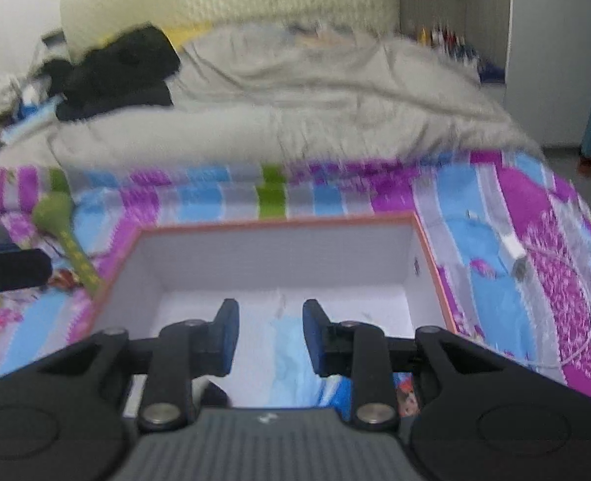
**Is it more than 3.6 m from the camera to point x=43, y=1? Answer yes or no.**
No.

**What's the depth of point x=265, y=0 in this frame?**
1.594 m.

**How far into the scene is point x=259, y=169, counting from the camera?**
0.669 m.

**What's the range from the camera to point x=313, y=211?**
0.611 m.

**What's the straight distance from point x=313, y=211 over to point x=429, y=153?**
0.275 m.

**Give me the depth of point x=415, y=284.**
0.427 m.

**Which is nearer to the camera, would you say: point x=429, y=153 or point x=396, y=9?**
Point x=429, y=153.

